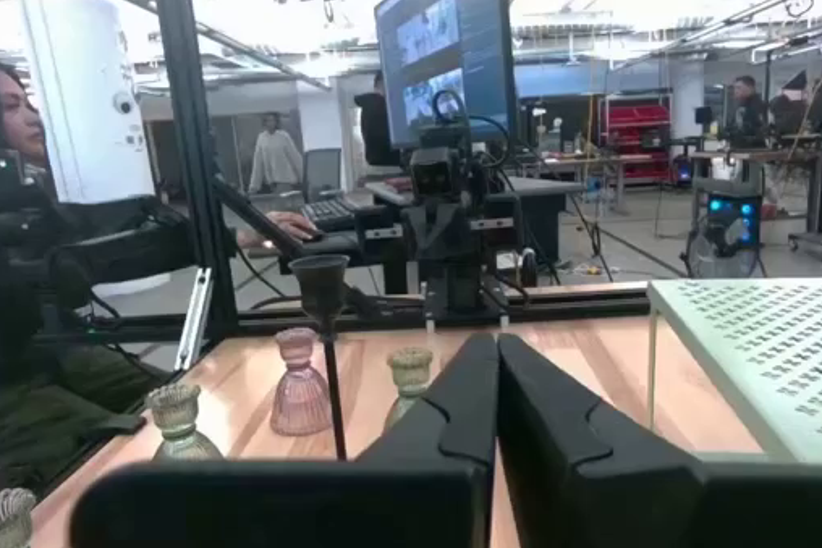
<question>How long is a straight line from the fingertips to the black holder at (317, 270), in centimetres?</question>
<answer>17.6</answer>
